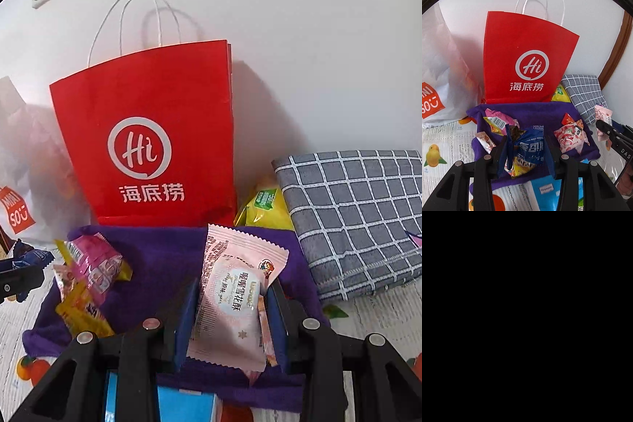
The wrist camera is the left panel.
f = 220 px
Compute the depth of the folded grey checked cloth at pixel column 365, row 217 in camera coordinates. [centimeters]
Roughly 28 centimeters from the viewpoint.

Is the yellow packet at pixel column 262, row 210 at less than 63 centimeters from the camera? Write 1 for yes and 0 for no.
1

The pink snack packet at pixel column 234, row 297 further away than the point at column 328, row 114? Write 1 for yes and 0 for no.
0

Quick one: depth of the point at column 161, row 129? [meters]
The camera is 0.24 meters from the point at column 161, row 129.

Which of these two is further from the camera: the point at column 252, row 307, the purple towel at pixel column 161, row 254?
The purple towel at pixel column 161, row 254 is deeper.

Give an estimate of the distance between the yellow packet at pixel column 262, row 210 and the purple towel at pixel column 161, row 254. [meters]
Around 0.16 meters, point to point.

